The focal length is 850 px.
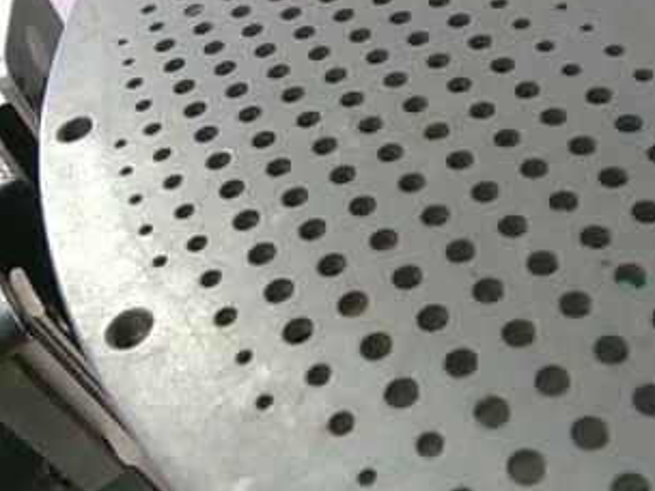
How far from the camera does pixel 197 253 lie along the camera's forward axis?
78 millimetres

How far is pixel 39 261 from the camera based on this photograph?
0.375 feet

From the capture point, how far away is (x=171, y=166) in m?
0.086

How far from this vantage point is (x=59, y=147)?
0.297ft
